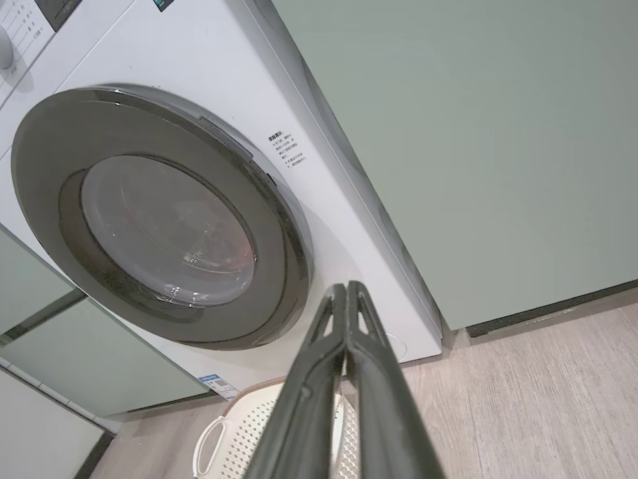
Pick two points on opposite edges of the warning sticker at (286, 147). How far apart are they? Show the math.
Actual size ≈ 4.7 cm
Endpoints: (277, 132), (297, 164)
Size in the image = sqrt((297 - 277)^2 + (164 - 132)^2) = 38 px
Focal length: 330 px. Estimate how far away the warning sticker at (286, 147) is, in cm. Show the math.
Depth = focal length * actual size / size in the image = 330 * 4.7 / 38 = 40.8 cm
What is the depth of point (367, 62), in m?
0.360
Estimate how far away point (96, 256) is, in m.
0.571
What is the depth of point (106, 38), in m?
0.379
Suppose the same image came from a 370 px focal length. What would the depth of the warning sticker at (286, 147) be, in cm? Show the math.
Depth = focal length * actual size / size in the image = 370 * 4.7 / 38 = 45.8 cm
